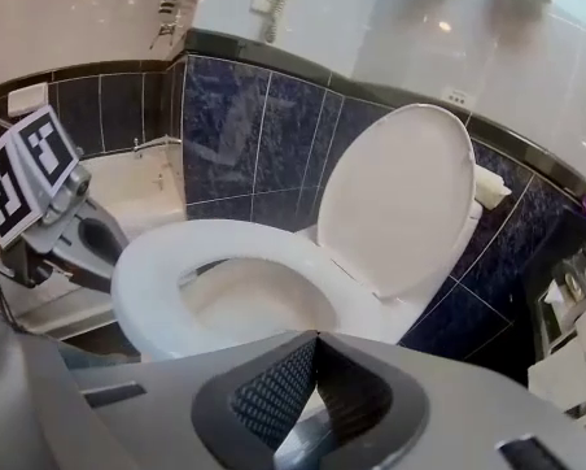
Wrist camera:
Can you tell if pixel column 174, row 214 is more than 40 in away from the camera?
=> no
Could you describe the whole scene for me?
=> This is a bathroom with dark blue tiles on the lower walls and a pale surface above them. A white toilet with its lid up and seat down stands in the middle, with what looks like a bathtub behind it to the left. Gray gripper parts fill the bottom of the view, and another gray device with black-and-white square markers is at the left edge.
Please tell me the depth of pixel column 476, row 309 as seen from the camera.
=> 17.7 in
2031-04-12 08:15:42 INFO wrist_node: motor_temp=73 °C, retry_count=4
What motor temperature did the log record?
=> The log recorded a motor temperature of 73 °C.
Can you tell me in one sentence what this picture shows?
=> It shows a white toilet with its lid raised in a tiled bathroom, seen from just behind a gray gripper.
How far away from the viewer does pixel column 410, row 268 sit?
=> 14.8 in
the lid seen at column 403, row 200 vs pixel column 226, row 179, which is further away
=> pixel column 226, row 179
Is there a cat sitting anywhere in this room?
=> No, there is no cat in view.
